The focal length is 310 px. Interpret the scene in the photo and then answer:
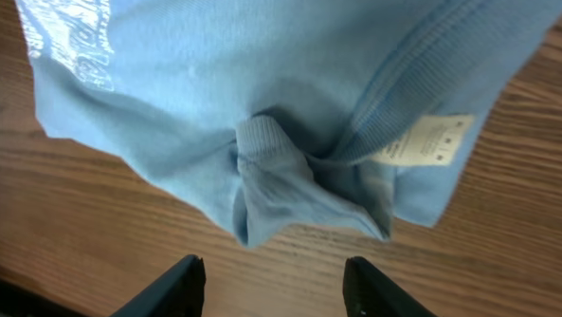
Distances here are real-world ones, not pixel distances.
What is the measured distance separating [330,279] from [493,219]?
104mm

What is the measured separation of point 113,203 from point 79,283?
11.4cm

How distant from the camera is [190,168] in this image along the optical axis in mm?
163

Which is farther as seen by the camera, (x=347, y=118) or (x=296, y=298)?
(x=296, y=298)

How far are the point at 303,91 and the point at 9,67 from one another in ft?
0.71

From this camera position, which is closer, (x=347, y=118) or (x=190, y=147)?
(x=347, y=118)

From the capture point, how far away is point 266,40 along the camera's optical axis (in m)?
0.14

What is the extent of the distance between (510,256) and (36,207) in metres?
0.35

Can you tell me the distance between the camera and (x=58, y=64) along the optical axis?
0.534 ft

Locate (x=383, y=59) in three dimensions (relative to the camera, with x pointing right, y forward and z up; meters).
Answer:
(0.044, 0.133, 0.042)

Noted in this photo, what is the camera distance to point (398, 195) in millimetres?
155

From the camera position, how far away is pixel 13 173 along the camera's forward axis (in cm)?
25.1

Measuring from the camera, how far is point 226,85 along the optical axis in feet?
0.48

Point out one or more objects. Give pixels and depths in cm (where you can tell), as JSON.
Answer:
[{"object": "small white label", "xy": [431, 140], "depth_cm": 13.9}, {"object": "ribbed collar band", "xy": [418, 75]}]

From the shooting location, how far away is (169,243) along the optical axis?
0.769 ft

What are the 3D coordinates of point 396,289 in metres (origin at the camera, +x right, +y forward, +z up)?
(0.026, 0.070, -0.030)

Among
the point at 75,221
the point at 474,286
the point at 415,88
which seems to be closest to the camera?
the point at 415,88

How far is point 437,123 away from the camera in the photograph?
0.14m
